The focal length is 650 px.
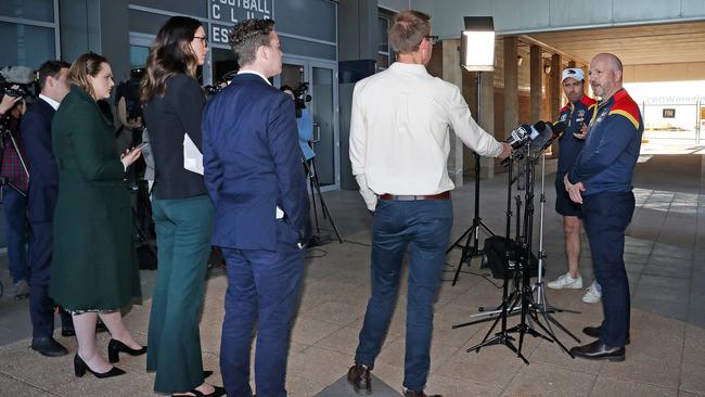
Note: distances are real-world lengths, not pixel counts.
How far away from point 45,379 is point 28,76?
2606mm

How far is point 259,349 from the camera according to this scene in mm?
2633

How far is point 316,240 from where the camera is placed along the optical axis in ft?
22.7

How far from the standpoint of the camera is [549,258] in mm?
6223

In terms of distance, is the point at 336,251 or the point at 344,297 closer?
the point at 344,297

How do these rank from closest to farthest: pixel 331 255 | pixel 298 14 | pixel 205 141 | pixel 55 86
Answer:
pixel 205 141, pixel 55 86, pixel 331 255, pixel 298 14

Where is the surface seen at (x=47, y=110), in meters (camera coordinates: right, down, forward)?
(-1.78, -0.52, 3.81)

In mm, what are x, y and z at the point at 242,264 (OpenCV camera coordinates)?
(-437, 260, 2596)

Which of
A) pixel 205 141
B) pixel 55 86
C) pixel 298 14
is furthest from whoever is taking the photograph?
pixel 298 14

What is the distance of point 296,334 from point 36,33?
480 centimetres

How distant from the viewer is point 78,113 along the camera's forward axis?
302cm

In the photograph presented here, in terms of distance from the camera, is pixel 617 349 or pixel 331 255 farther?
pixel 331 255

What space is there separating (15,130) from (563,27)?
9.50 metres

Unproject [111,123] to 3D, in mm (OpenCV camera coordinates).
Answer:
(-1201, -375, 3256)

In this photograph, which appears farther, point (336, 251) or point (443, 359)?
point (336, 251)

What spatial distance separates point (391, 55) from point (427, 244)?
10176 mm

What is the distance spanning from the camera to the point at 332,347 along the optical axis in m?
3.83

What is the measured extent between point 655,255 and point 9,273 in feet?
19.7

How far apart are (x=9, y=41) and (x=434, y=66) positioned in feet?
27.3

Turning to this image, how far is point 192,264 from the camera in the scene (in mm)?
2947

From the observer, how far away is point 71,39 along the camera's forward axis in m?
6.85

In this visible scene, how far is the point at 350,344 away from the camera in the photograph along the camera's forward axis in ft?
12.7

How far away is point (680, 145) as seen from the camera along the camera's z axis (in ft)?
89.2
